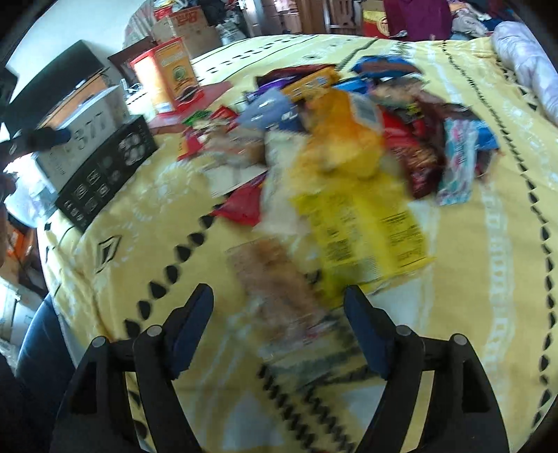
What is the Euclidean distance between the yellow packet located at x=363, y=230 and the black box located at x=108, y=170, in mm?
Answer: 322 millimeters
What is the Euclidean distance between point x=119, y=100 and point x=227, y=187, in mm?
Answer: 237 millimeters
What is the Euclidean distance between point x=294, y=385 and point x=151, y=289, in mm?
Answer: 123 millimeters
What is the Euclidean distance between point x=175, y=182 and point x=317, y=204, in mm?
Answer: 170 millimeters
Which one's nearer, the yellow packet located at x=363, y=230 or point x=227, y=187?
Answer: the yellow packet located at x=363, y=230
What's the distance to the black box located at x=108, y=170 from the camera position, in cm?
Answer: 22.3 centimeters
